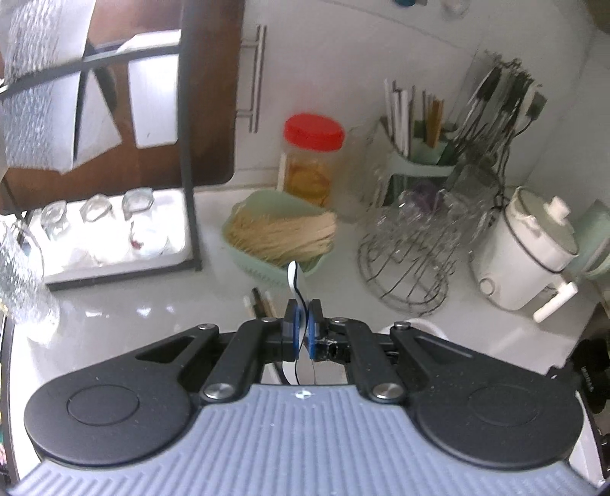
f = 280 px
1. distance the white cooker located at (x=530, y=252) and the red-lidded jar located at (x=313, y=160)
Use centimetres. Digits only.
39
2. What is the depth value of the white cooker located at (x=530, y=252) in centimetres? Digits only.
36
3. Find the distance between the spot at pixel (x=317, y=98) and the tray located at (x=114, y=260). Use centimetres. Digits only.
40
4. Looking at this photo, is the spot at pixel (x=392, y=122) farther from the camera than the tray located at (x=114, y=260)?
yes
